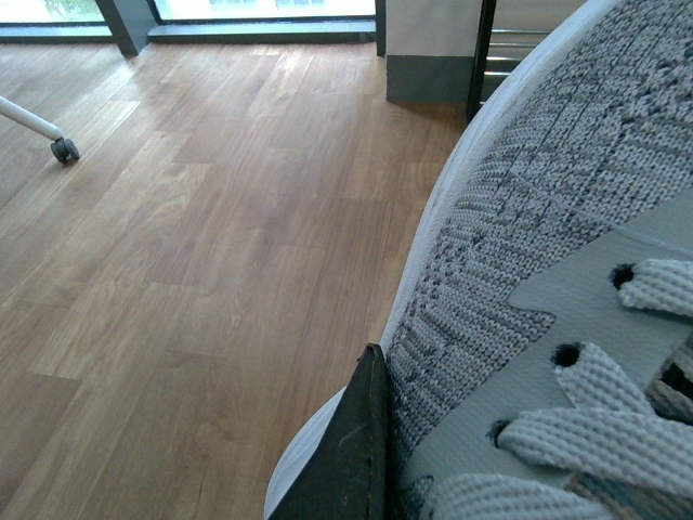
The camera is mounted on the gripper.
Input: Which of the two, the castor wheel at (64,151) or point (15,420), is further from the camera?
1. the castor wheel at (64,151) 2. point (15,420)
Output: 1
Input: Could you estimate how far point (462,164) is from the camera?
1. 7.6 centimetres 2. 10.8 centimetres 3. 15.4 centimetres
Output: 2
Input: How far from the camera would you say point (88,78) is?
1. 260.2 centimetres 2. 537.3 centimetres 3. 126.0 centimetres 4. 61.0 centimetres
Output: 3
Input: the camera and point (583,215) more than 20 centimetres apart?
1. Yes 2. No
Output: 2
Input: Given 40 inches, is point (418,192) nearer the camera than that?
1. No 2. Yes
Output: 2
